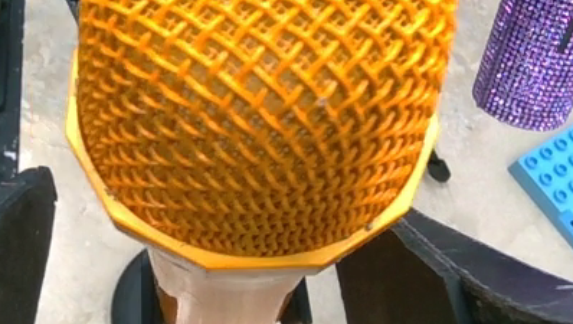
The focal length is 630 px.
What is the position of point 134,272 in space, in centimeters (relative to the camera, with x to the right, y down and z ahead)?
(-11.3, 8.2, 45.8)

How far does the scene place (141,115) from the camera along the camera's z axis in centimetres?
7.0

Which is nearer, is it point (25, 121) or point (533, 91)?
point (533, 91)

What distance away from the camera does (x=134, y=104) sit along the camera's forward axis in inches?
2.73

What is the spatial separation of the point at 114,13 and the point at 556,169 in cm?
51.4

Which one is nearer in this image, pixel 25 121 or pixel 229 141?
pixel 229 141

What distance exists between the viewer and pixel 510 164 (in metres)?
0.547

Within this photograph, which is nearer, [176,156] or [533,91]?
[176,156]

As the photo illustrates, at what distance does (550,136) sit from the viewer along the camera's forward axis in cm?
56.4

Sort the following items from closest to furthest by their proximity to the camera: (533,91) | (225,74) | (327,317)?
(225,74)
(533,91)
(327,317)

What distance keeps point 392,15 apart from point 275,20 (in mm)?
12

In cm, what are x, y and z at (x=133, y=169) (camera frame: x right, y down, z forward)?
(-1.9, 0.1, 7.7)

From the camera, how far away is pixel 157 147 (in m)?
0.072

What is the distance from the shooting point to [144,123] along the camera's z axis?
0.231 feet

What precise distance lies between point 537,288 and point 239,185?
0.037 meters

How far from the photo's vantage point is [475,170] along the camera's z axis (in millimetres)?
541

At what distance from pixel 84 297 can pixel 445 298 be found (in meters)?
0.415

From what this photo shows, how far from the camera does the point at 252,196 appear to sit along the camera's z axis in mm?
74

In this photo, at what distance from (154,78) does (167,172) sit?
1.3cm

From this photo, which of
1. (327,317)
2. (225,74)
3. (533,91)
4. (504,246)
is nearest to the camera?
(225,74)

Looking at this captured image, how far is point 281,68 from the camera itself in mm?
64

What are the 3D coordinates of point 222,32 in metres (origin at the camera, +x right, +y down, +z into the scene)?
(-0.007, -0.013, 0.064)
